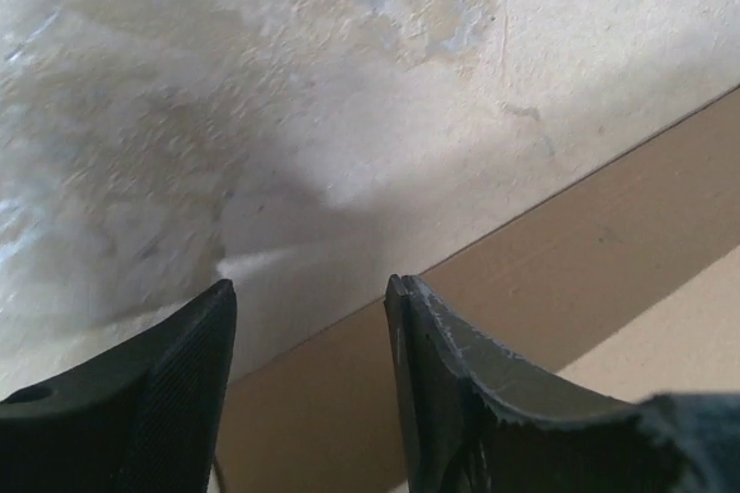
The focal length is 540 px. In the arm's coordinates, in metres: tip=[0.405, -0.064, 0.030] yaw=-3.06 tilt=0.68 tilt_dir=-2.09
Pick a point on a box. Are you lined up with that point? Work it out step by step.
Box: pixel (680, 278)
Spot straight below the gripper: (298, 260)
Error right in the picture ≈ 0.092 m
Error up in the picture ≈ 0.003 m
Picture right, in the arm's axes = (cos(yaw), sin(yaw)) = (cos(-3.06), sin(-3.06)) = (-0.997, -0.082)
Picture up, in the arm's axes = (-sin(yaw), cos(yaw)) = (0.082, -0.997)
Move = error right × picture right + error up × picture up = 0.092 × (-0.997, -0.082) + 0.003 × (0.082, -0.997) = (-0.091, -0.011) m
Goal = tip + move = (0.405, -0.064) + (-0.091, -0.011) = (0.314, -0.075) m
Distance to move = √((-0.091)² + (-0.011)²) = 0.092 m
Lined up (within 0.02 m)? 0.092 ≥ 0.02, so no
